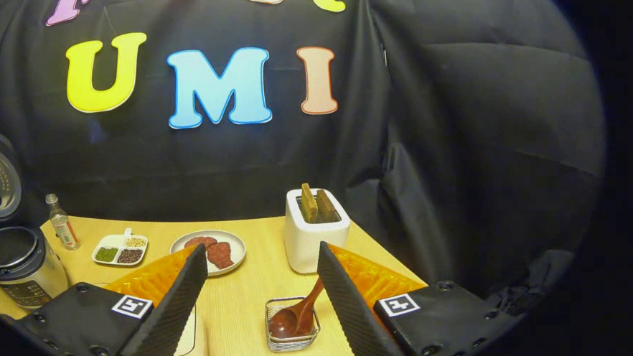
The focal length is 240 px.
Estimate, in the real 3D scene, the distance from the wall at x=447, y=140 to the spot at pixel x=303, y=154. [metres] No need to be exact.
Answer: Approx. 0.58 metres.
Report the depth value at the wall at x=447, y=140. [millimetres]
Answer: Approx. 769 millimetres.
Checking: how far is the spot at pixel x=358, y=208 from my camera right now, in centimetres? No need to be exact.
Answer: Approx. 104 centimetres.
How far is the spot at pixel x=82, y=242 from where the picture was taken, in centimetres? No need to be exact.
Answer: Approx. 38 centimetres.
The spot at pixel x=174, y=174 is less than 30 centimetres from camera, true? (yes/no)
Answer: No.
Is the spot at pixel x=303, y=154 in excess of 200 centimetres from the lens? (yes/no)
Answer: No.
